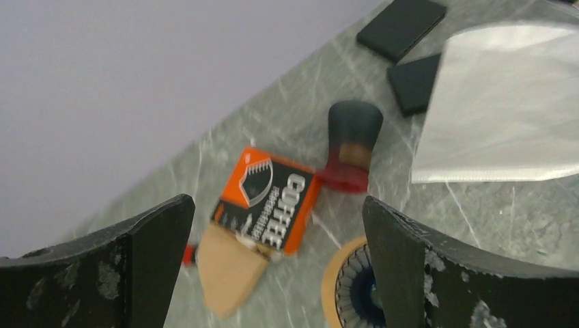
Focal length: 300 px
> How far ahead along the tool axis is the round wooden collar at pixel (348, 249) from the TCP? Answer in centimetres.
5 cm
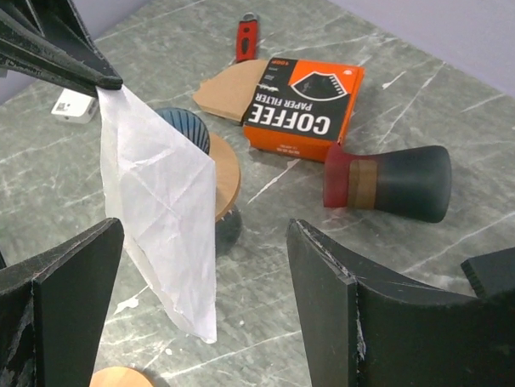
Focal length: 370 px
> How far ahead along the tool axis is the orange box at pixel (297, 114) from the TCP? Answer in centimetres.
31 cm
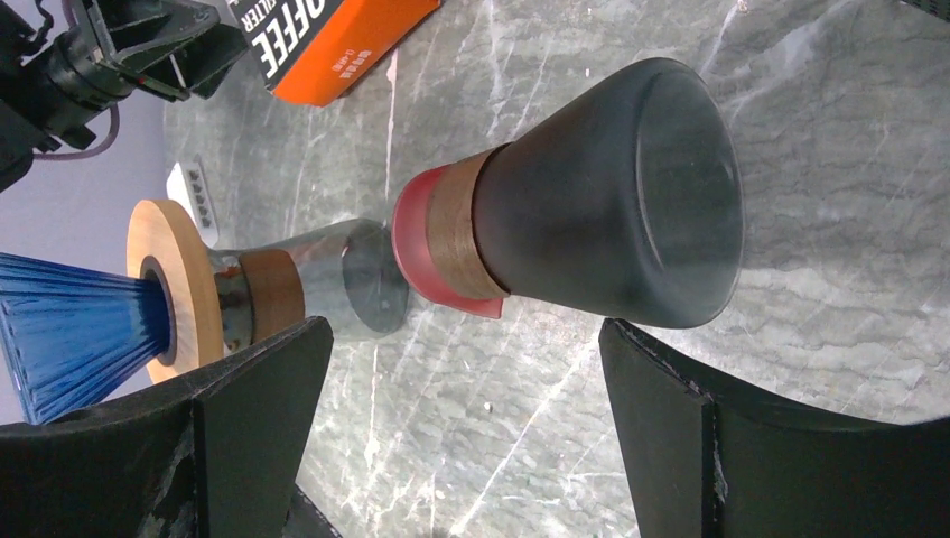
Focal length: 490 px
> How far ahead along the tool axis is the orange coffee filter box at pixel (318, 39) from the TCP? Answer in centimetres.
21 cm
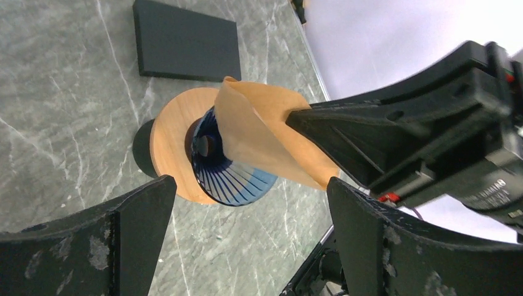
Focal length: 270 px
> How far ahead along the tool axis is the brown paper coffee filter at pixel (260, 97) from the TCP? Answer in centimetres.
7 cm
